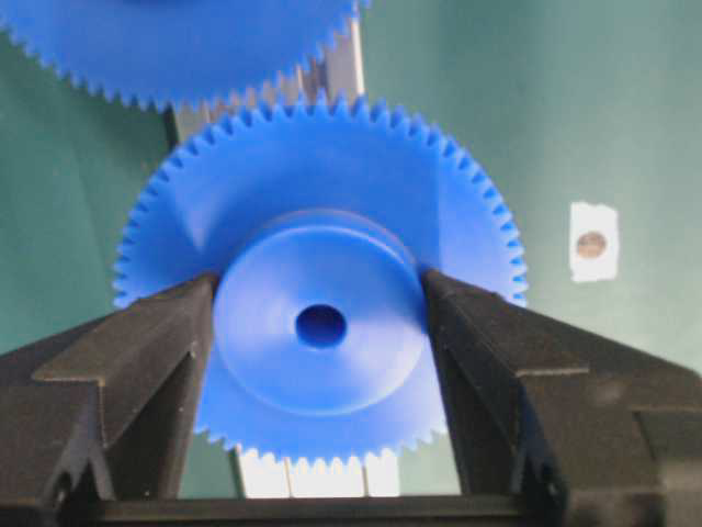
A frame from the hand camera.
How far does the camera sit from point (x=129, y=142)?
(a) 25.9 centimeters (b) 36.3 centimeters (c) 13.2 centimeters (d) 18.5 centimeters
(a)
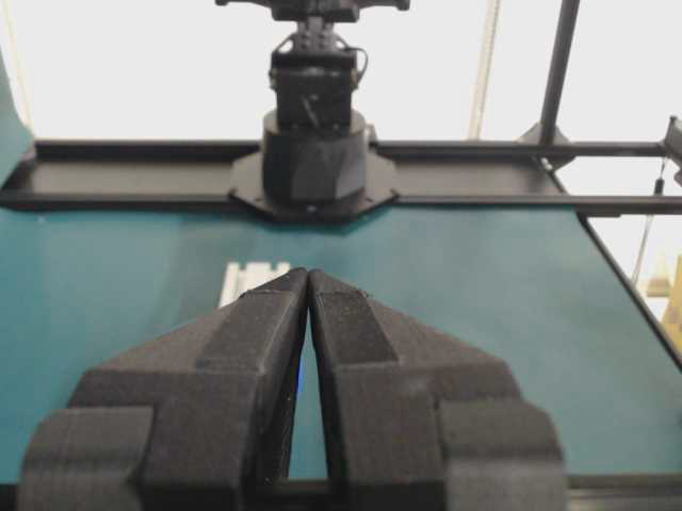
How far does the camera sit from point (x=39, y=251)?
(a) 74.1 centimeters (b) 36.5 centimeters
(a)
